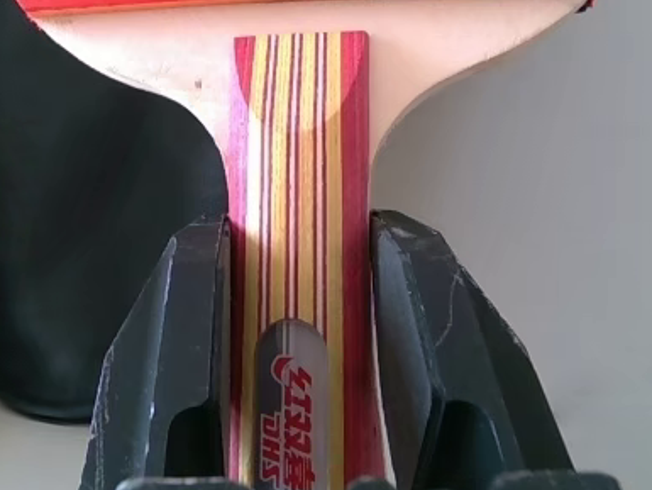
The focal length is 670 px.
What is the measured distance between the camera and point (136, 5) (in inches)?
4.95

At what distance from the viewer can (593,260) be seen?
21.3cm

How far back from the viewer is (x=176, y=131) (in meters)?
0.23

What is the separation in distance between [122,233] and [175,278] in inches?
5.35

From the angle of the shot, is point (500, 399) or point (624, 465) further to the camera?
point (624, 465)

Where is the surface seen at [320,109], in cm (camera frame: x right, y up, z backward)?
(-0.1, 2.4, -11.9)

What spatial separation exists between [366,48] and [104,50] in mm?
52

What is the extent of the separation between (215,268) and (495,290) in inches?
5.29

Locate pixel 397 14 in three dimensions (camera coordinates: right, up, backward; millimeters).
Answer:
(13, 44, -125)

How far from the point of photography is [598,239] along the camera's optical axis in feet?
0.70

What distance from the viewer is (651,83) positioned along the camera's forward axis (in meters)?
0.22

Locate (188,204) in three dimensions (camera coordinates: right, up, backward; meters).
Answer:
(-0.047, 0.014, -0.224)

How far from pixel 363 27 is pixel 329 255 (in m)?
0.04

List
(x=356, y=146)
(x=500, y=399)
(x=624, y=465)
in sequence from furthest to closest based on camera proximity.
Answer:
(x=624, y=465) → (x=356, y=146) → (x=500, y=399)

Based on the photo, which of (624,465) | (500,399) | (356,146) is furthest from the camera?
(624,465)

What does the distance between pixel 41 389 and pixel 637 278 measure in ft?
0.63

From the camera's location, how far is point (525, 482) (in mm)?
68

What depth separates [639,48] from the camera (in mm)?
225

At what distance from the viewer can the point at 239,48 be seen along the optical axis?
124 mm

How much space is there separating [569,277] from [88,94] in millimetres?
175

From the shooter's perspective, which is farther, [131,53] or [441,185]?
[441,185]

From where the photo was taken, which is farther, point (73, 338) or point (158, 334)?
point (73, 338)

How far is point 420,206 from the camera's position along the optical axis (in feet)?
0.73
